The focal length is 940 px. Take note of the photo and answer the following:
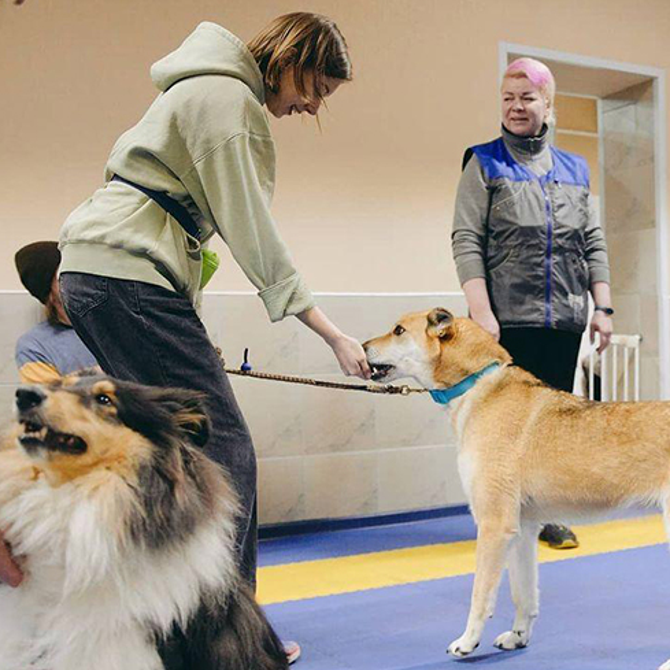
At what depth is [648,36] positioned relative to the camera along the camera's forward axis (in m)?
5.92

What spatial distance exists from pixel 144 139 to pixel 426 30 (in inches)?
133

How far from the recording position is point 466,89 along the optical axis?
208 inches

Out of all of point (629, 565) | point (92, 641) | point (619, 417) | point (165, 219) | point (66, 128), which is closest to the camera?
point (92, 641)

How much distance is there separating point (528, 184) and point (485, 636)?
5.84ft

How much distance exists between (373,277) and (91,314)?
2938mm

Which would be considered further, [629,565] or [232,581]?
[629,565]

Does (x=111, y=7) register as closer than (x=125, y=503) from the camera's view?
No

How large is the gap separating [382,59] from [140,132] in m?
3.13

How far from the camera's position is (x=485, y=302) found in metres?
3.66

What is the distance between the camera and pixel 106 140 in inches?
173

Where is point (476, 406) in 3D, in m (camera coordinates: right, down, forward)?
(0.44, 0.22, 2.87)

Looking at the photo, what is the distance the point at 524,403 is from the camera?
2.85 meters

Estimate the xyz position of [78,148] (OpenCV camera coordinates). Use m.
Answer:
(-1.15, -0.83, 4.35)

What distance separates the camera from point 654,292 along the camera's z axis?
5888 mm

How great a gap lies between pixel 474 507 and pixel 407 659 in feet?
1.60

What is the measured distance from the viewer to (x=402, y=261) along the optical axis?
200 inches

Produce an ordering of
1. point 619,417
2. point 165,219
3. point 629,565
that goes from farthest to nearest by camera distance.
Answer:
point 629,565 > point 619,417 > point 165,219

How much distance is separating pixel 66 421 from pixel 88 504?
0.12 meters

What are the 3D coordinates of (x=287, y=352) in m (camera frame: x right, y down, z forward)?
(-0.24, 0.09, 4.68)

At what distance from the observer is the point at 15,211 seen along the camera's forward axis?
4212 mm

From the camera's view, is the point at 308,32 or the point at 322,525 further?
the point at 322,525

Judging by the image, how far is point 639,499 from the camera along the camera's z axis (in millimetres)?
2590
